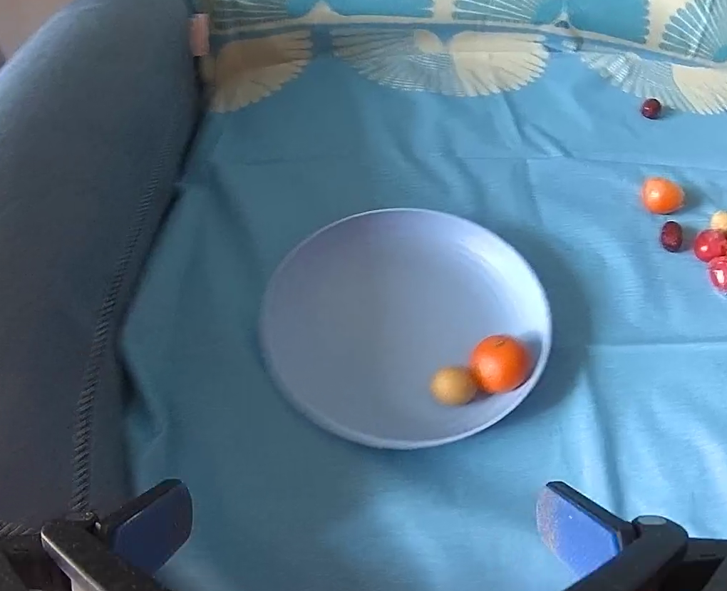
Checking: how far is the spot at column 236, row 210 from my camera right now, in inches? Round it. Roughly 18 inches
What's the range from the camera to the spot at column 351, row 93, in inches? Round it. Roughly 23 inches
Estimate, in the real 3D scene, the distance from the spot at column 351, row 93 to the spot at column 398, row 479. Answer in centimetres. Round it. Roughly 43 centimetres
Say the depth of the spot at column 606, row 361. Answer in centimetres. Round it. Roughly 35 centimetres
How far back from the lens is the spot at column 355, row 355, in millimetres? Roughly 365 millimetres
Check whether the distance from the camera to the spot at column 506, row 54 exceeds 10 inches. Yep
